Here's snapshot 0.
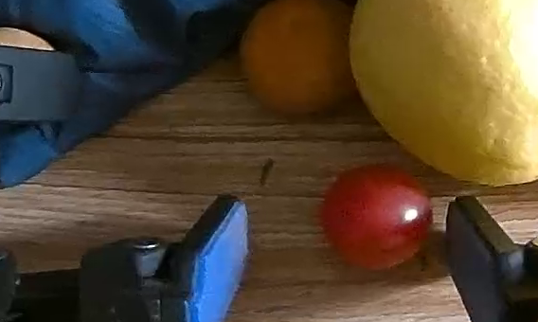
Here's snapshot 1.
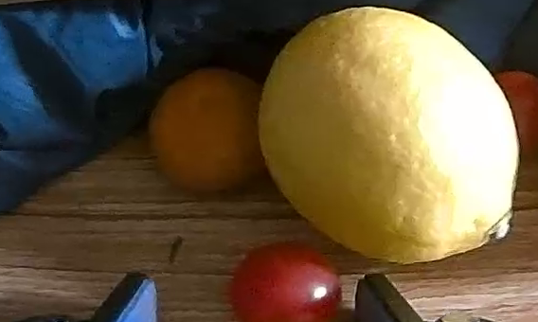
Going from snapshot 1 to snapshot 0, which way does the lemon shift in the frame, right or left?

right

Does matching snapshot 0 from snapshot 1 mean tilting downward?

yes

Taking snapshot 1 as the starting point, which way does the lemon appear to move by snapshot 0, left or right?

right

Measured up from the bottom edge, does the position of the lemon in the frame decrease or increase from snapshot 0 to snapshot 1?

decrease

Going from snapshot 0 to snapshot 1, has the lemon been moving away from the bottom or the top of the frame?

the top

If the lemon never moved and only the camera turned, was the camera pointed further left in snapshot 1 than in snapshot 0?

no

